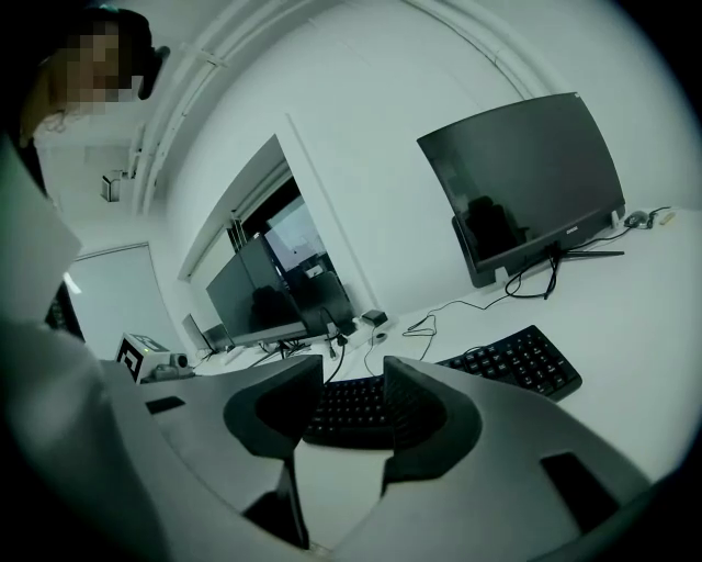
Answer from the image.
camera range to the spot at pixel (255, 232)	46.1 inches
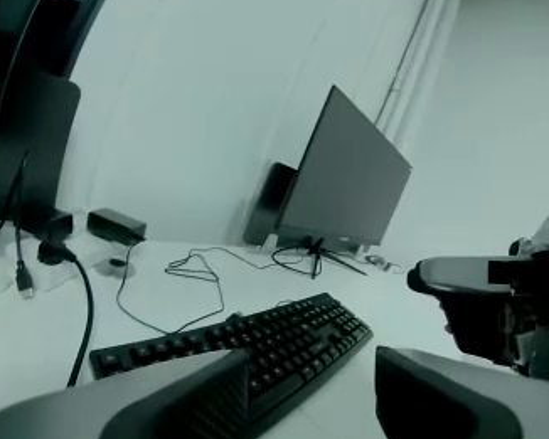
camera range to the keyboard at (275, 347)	12.3 inches
